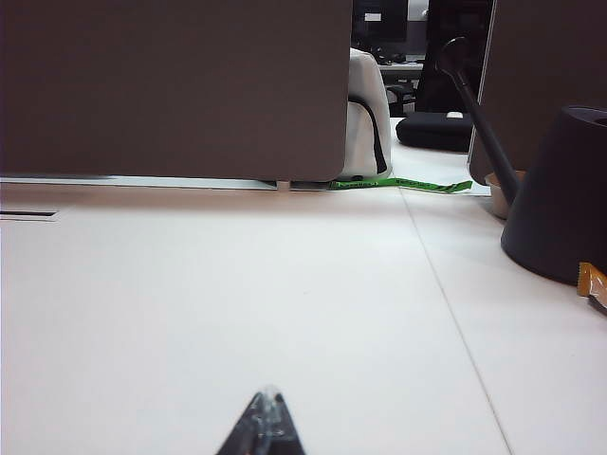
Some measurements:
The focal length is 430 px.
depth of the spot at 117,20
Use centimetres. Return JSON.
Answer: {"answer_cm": 60.9}
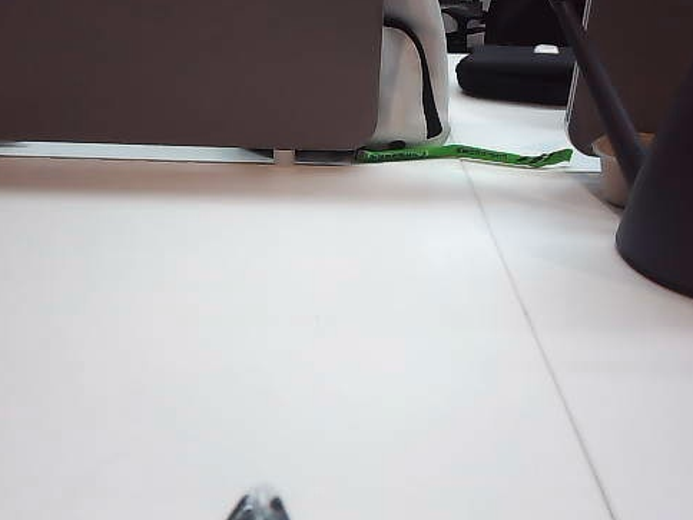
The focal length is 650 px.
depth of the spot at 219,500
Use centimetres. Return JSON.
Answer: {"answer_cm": 29.9}
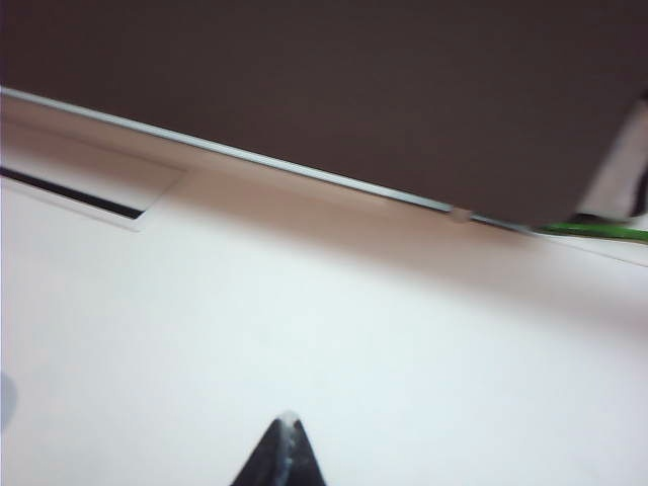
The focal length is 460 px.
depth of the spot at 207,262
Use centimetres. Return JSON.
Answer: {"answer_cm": 44.6}
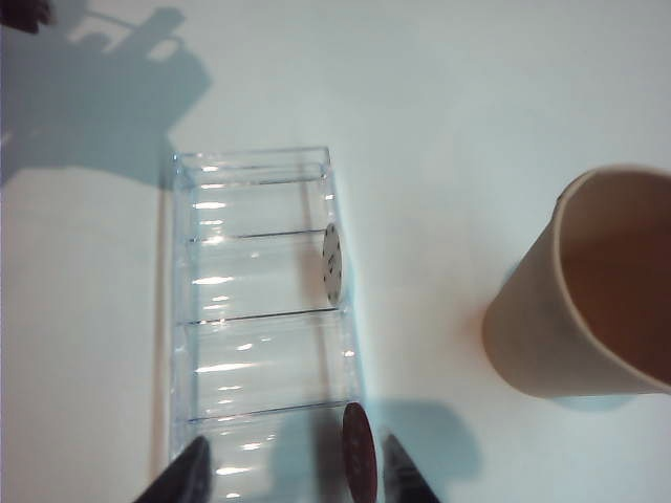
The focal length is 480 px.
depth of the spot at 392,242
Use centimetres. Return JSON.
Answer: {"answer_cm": 24.3}
